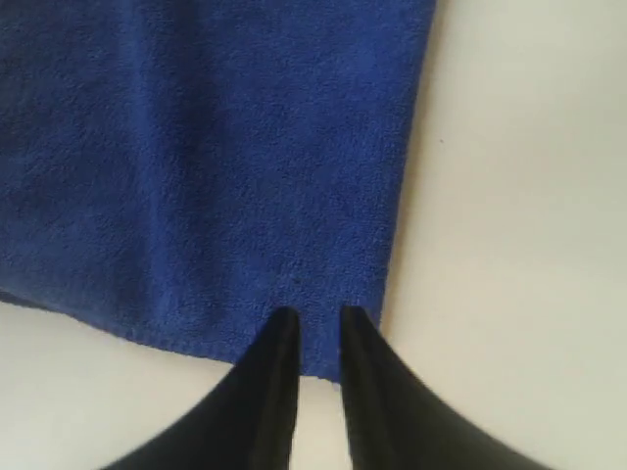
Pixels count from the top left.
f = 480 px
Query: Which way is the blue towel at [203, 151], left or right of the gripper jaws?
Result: left
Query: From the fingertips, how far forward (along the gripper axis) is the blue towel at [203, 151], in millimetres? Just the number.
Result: 92
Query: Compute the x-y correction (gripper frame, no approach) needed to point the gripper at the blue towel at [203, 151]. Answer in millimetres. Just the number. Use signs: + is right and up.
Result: (-46, 27)
